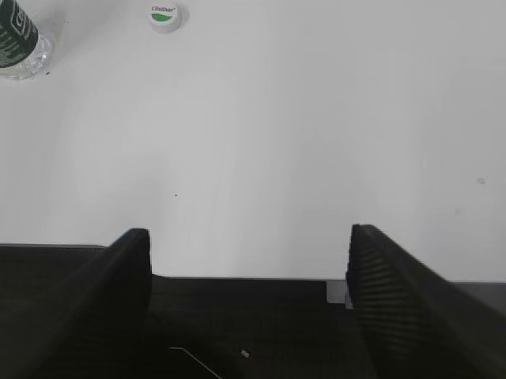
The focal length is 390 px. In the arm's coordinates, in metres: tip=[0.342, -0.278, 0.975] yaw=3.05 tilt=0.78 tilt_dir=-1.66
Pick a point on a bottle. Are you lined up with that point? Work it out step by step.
Bottle: pixel (25, 49)
Spot straight below the gripper: (246, 312)
Gap right in the image ≈ -0.191 m
Gap up in the image ≈ 0.205 m
Image right, in the arm's axes = (cos(yaw), sin(yaw)) = (cos(3.05), sin(3.05)) = (-0.996, 0.091)
Image up, in the arm's axes = (-sin(yaw), cos(yaw)) = (-0.091, -0.996)
Move = gap right × image right + gap up × image up = -0.191 × (-0.996, 0.091) + 0.205 × (-0.091, -0.996) = (0.172, -0.222) m
Target = tip + move = (0.342, -0.278) + (0.172, -0.222) = (0.514, -0.500) m
Length of the move = √(0.172² + (-0.222)²) = 0.281 m
Lined up (within 0.02 m)? 0.281 ≥ 0.02, so no
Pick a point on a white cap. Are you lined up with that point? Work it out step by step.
White cap: pixel (164, 15)
Spot straight below the gripper: (246, 312)
Gap right in the image ≈ -0.078 m
Gap up in the image ≈ 0.257 m
Image right, in the arm's axes = (cos(yaw), sin(yaw)) = (cos(3.05), sin(3.05)) = (-0.996, 0.091)
Image up, in the arm's axes = (-sin(yaw), cos(yaw)) = (-0.091, -0.996)
Move = gap right × image right + gap up × image up = -0.078 × (-0.996, 0.091) + 0.257 × (-0.091, -0.996) = (0.054, -0.263) m
Target = tip + move = (0.342, -0.278) + (0.054, -0.263) = (0.396, -0.541) m
Length of the move = √(0.054² + (-0.263)²) = 0.268 m
Lined up (within 0.02 m)? 0.268 ≥ 0.02, so no
